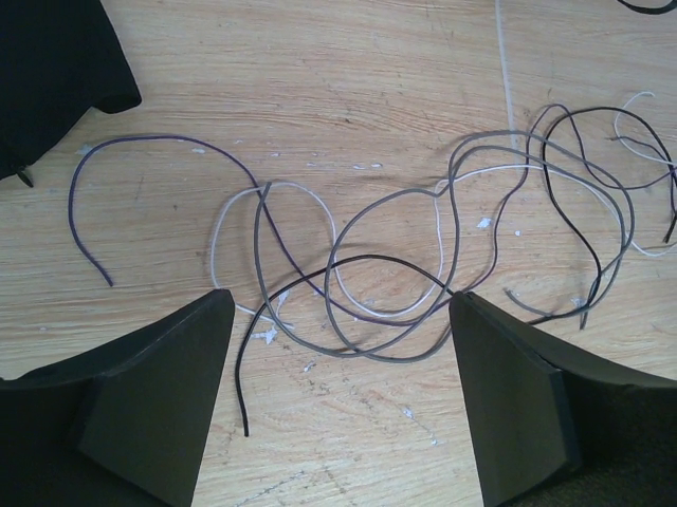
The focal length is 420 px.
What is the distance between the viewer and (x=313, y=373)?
10.84 inches

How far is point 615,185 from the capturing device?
415mm

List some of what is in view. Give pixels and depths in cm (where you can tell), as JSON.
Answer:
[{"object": "black cloth", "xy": [53, 63], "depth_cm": 23.1}, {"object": "wires", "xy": [394, 314]}]

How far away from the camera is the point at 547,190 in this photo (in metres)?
0.381

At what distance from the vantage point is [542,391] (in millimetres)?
80

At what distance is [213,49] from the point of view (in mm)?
297

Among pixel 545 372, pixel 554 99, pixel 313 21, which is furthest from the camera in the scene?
pixel 554 99

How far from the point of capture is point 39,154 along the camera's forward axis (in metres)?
0.234

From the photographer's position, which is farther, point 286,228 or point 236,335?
point 286,228

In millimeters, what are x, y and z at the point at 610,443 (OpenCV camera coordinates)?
(40, 28, 60)

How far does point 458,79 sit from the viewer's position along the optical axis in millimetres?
372

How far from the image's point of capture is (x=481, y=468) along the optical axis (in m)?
0.116

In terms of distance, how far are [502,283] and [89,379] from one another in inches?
12.89

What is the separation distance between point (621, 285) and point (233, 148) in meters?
0.372

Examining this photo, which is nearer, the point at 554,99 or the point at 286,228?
the point at 286,228

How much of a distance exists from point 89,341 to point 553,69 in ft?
1.547

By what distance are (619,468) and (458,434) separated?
10.45 inches

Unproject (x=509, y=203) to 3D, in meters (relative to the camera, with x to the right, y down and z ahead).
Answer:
(0.150, -0.045, 0.363)
